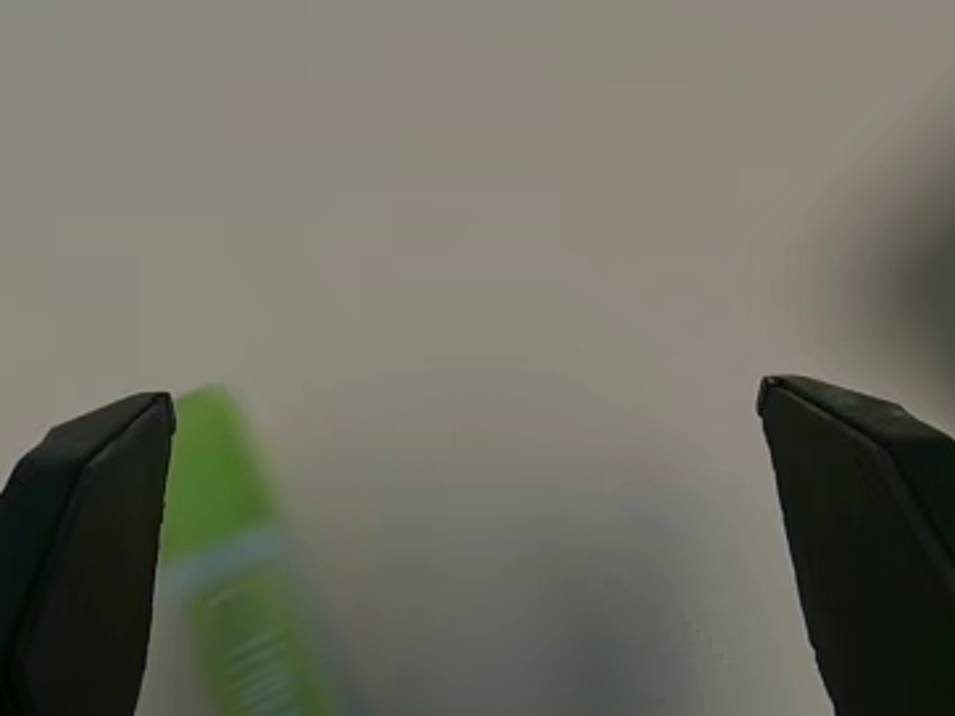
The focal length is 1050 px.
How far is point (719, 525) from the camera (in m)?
0.198
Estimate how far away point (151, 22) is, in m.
0.276
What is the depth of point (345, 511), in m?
0.205
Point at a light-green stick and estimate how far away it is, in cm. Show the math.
Pixel: (243, 606)
Endpoints: (184, 614), (292, 581)
Span in pixels = sqrt((292 - 184)^2 + (614 - 581)^2) = 113 px
Physical span ≈ 2.1 cm
Distance from the camera = focal length * physical span / span in pixels = 1050 * 2.1 / 113 = 19.5 cm
